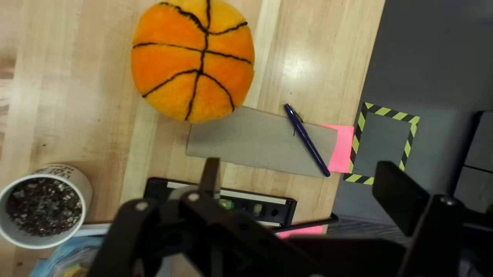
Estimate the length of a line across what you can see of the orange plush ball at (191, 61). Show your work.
True size ≈ 12.6 cm
Opposite edges: (131, 61), (254, 61)
Apparent size = 254 − 131 = 123 px
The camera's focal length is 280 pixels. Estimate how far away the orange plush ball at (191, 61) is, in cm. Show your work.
Depth = focal length × true size ÷ apparent size = 280 × 12.6 ÷ 123 = 28.7 cm
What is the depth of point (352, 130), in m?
0.445
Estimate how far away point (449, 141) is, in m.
1.851
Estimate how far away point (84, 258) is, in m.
0.286
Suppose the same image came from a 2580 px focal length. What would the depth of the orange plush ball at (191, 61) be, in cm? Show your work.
Depth = focal length × true size ÷ apparent size = 2580 × 12.6 ÷ 123 = 264.3 cm
